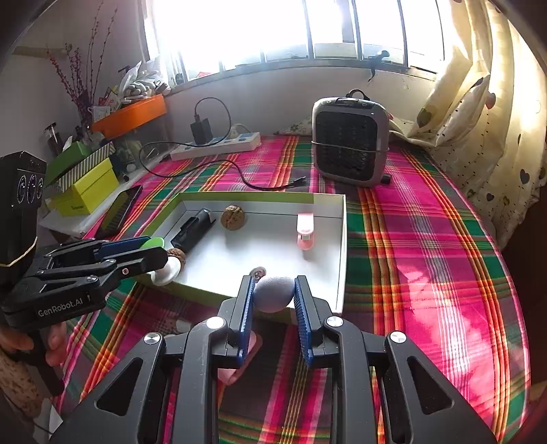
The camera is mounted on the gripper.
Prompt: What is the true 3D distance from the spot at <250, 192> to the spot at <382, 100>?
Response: Just about 48.8 centimeters.

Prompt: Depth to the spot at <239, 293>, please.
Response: Close to 10.0 centimeters.

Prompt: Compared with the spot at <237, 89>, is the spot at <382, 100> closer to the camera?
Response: Yes

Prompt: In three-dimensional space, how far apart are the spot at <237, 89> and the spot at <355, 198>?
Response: It's about 50.2 centimeters.

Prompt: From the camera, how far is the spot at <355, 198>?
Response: Maybe 28.4 centimeters.

